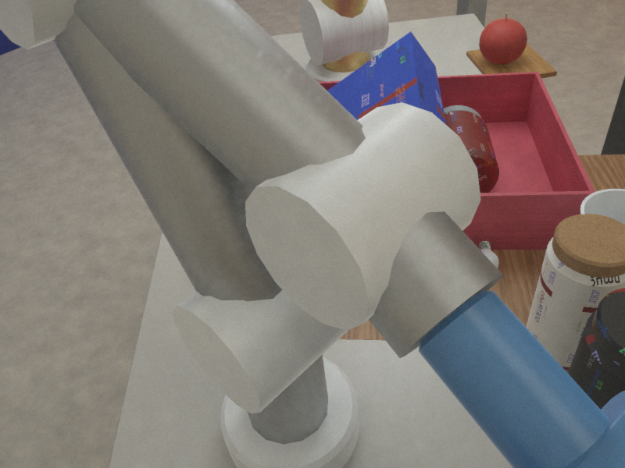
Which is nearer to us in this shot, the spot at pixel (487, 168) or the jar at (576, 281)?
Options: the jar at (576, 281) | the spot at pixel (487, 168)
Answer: the jar at (576, 281)
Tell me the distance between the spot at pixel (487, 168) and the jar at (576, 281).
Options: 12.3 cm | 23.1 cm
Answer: 23.1 cm
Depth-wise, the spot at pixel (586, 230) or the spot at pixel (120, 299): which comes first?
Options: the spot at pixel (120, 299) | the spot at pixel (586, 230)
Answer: the spot at pixel (586, 230)
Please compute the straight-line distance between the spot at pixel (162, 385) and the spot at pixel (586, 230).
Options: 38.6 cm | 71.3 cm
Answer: 38.6 cm
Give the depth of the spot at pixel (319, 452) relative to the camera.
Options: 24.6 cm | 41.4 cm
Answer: 41.4 cm
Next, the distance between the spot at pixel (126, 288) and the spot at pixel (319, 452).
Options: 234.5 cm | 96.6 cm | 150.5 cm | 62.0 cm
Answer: 150.5 cm
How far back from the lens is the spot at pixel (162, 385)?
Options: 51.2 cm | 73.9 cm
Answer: 51.2 cm
